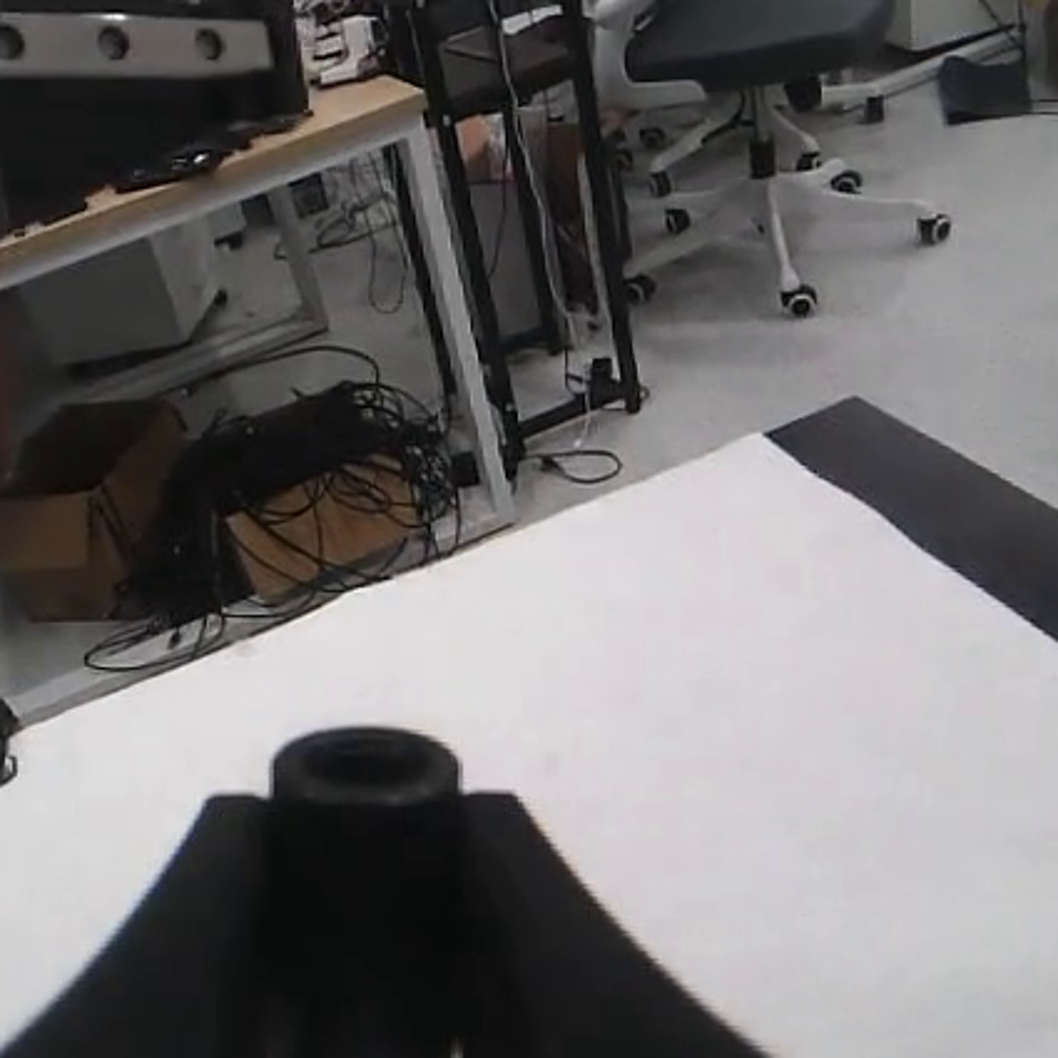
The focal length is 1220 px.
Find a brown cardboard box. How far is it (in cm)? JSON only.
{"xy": [60, 529], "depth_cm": 210.0}
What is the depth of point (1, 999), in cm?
57.8
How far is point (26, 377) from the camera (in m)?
3.199
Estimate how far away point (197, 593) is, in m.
2.082
